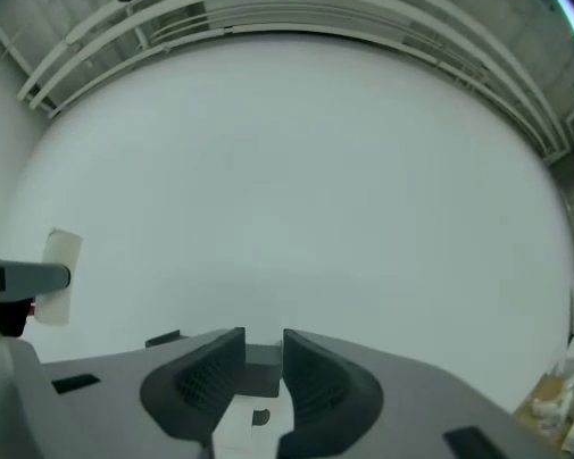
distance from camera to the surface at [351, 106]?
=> About 0.406 m.
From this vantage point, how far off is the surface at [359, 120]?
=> About 0.382 m.
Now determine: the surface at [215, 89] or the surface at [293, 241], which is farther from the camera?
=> The surface at [215, 89].
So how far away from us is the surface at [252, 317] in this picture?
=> About 0.224 m.
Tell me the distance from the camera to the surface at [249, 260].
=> About 0.253 m.
